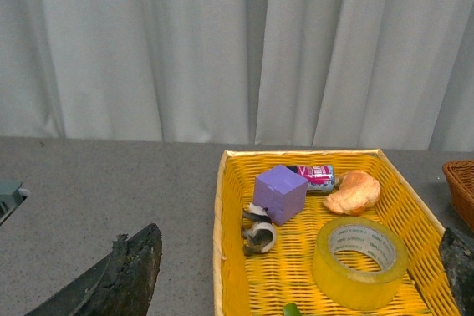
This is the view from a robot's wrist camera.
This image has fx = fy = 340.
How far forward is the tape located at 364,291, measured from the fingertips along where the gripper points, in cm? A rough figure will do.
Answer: 17
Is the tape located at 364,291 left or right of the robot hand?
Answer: right
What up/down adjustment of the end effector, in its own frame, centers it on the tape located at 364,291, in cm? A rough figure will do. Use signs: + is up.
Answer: -23
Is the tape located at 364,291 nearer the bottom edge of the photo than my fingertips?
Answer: yes
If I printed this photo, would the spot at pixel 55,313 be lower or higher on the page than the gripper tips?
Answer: lower
